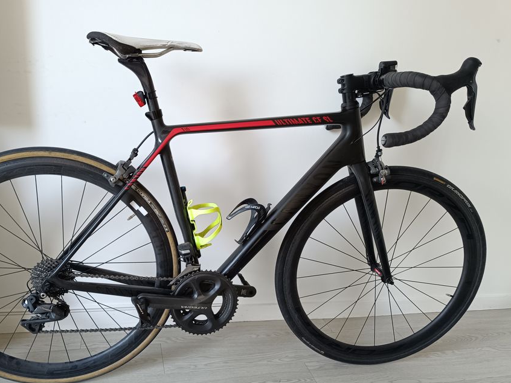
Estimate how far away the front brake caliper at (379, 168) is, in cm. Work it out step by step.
Endpoints: (375, 155), (384, 184)
Actual size ~ 8.5 cm
Apparent size = sqrt((384 - 375)**2 + (184 - 155)**2) = 30 px
Focal length ~ 420 px
Distance = focal length * actual size / apparent size = 420 * 8.5 / 30 = 119.0 cm
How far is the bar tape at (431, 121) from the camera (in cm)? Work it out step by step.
Endpoints: (411, 71), (411, 143)
Actual size ~ 17.5 cm
Apparent size = 143 - 71 = 72 px
Distance = focal length * actual size / apparent size = 420 * 17.5 / 72 = 102.1 cm
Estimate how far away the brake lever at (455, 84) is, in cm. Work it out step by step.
Endpoints: (437, 75), (474, 130)
Actual size ~ 14.8 cm
Apparent size = sqrt((474 - 437)**2 + (130 - 75)**2) = 66 px
Distance = focal length * actual size / apparent size = 420 * 14.8 / 66 = 94.2 cm
